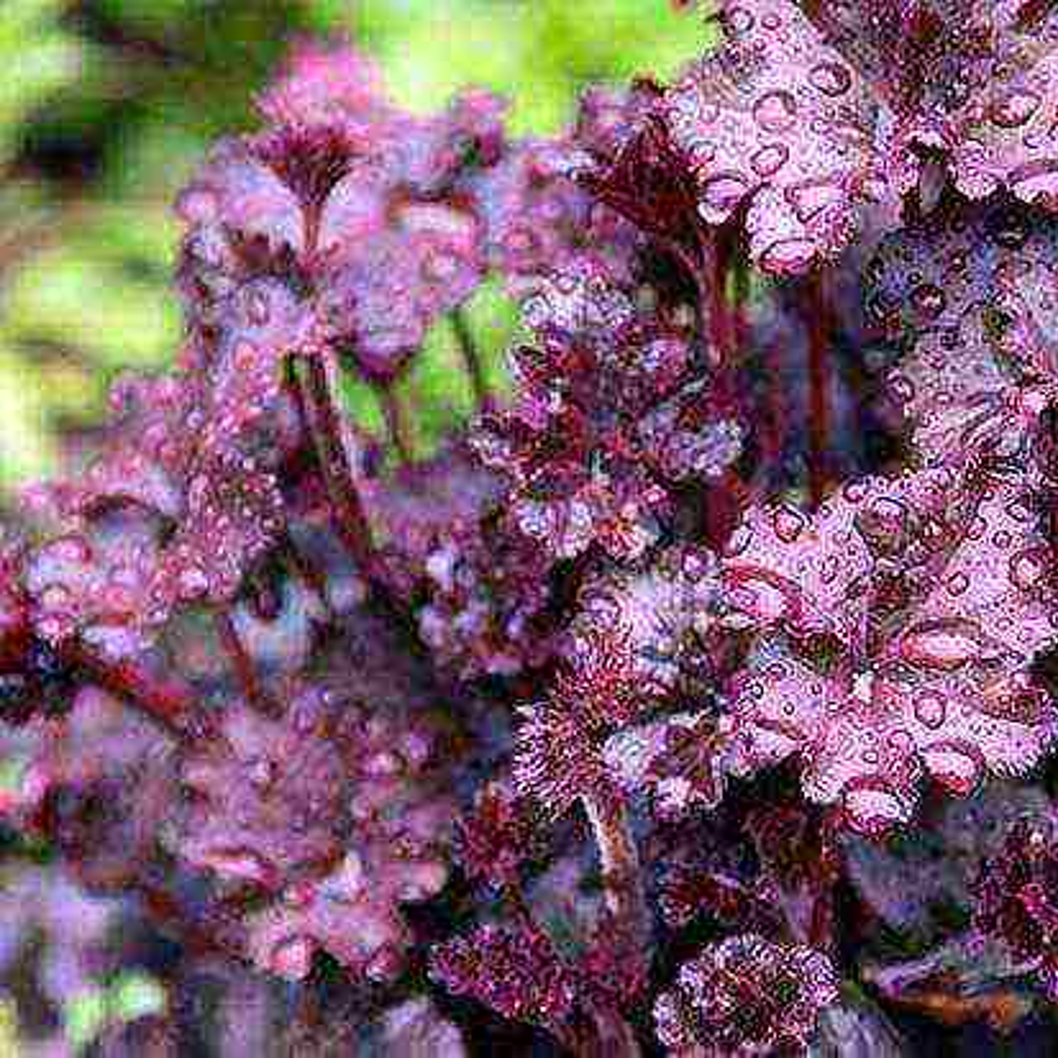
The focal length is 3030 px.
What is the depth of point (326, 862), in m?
0.291
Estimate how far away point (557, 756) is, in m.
0.273
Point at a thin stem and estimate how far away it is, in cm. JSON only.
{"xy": [721, 372], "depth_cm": 29.9}
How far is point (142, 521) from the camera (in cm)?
30.4
